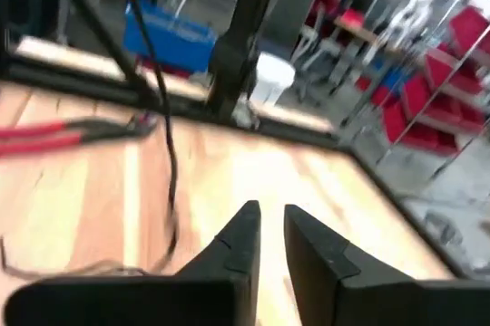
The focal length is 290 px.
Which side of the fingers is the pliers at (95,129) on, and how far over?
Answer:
22.1 centimeters left
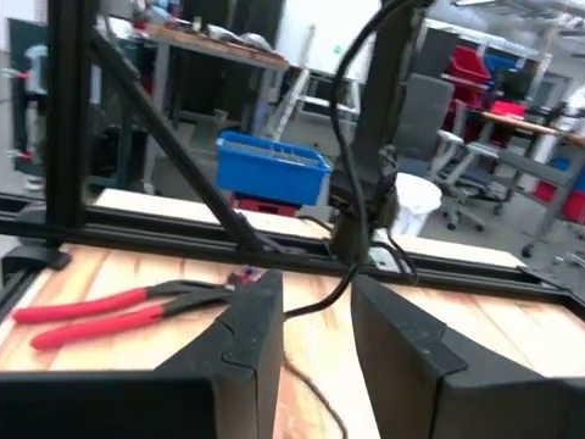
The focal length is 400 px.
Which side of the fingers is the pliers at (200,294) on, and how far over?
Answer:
9.6 centimeters left
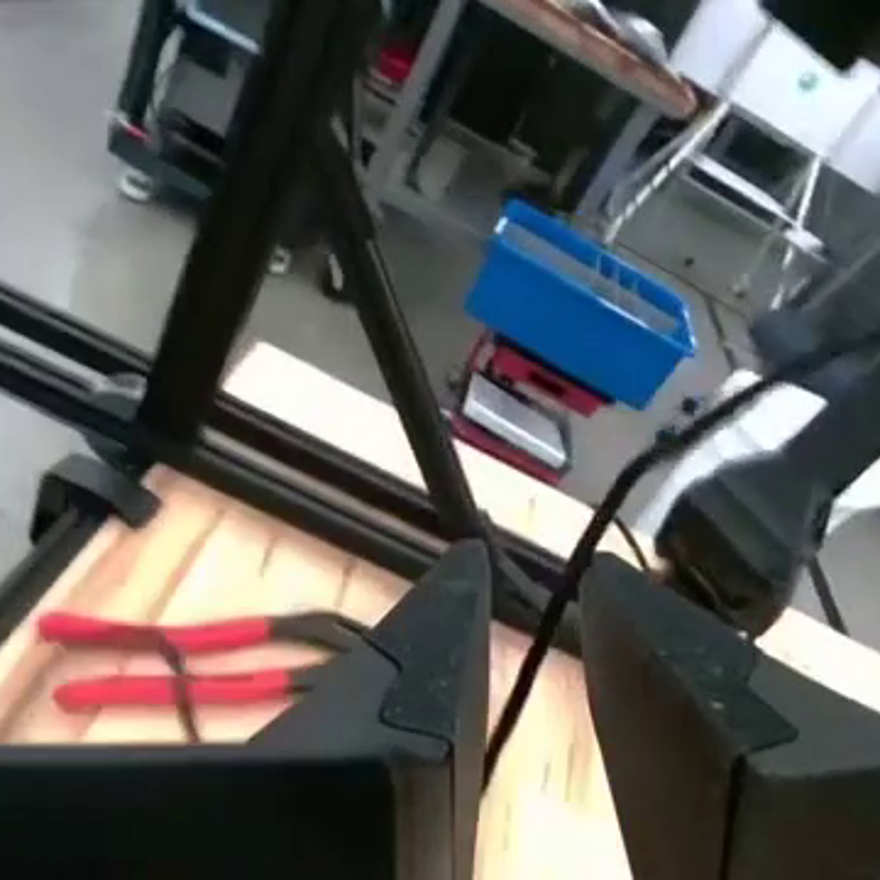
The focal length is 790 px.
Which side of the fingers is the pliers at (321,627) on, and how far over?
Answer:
9.1 centimeters left
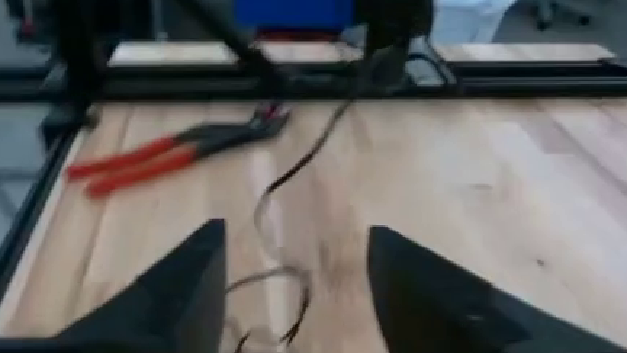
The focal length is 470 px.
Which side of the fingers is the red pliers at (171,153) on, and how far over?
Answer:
9.5 centimeters left
